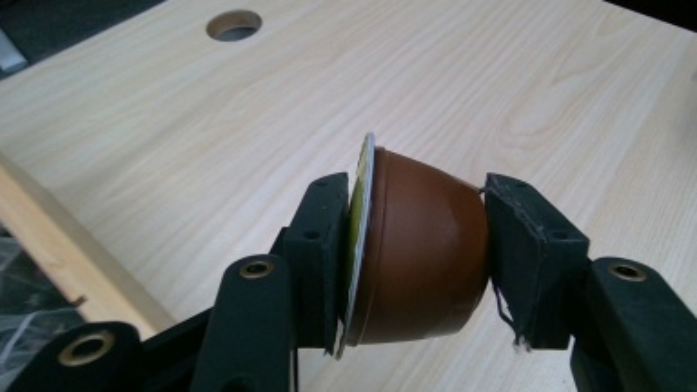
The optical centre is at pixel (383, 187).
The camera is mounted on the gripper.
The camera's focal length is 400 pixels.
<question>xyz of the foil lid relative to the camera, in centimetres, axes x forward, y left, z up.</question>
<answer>[8.7, 0.5, -0.2]</answer>
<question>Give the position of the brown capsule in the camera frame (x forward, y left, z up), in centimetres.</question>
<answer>[8.7, -0.9, -1.4]</answer>
